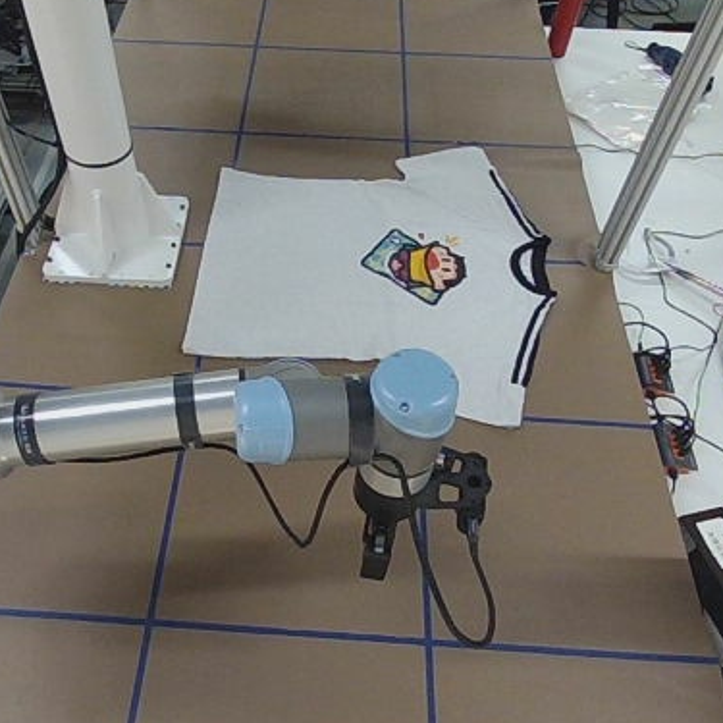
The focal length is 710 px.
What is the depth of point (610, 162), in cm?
180.9
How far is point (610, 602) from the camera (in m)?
1.039
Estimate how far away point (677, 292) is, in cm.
155.5
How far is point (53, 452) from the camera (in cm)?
73.5
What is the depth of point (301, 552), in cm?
108.7
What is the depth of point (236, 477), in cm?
116.1
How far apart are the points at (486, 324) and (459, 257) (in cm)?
18.7
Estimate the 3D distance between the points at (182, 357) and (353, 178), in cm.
64.1
